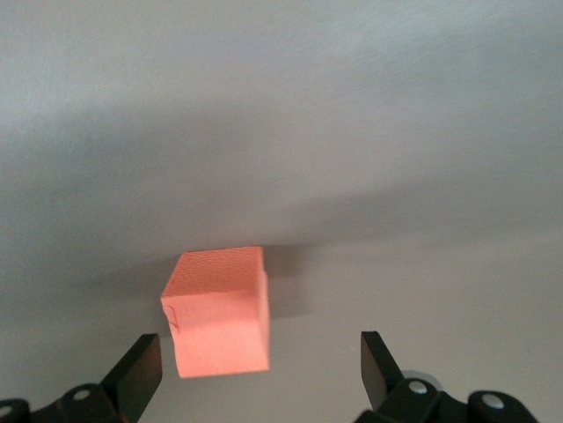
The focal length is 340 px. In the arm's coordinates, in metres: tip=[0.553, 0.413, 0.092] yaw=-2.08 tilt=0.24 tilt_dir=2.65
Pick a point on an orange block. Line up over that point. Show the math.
Orange block: pixel (214, 299)
Going straight down, the gripper lands at: (265, 269)
Error right in the image ≈ -0.028 m
Error up in the image ≈ -0.001 m
Image right, in the arm's axes = (cos(yaw), sin(yaw)) = (cos(-2.08), sin(-2.08)) = (-0.487, -0.873)
Image up, in the arm's axes = (-sin(yaw), cos(yaw)) = (0.873, -0.487)
Move = error right * image right + error up * image up = -0.028 * (-0.487, -0.873) + (-0.001) * (0.873, -0.487) = (0.013, 0.025) m
Goal = tip + move = (0.553, 0.413) + (0.013, 0.025) = (0.566, 0.438) m
Length of the move = sqrt(0.013^2 + 0.025^2) = 0.028 m
Lined up before the move (within 0.02 m)? 0.028 >= 0.02, so no
